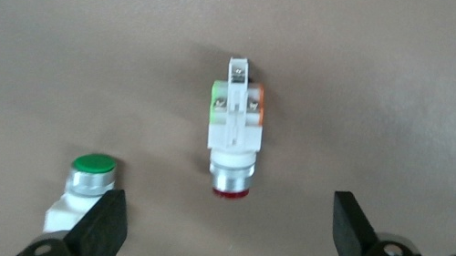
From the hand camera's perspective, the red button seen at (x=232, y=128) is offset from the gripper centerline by 30 mm up.
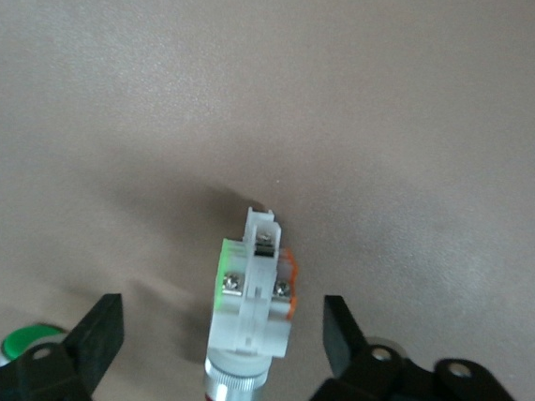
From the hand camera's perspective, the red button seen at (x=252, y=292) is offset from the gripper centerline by 22 mm up.
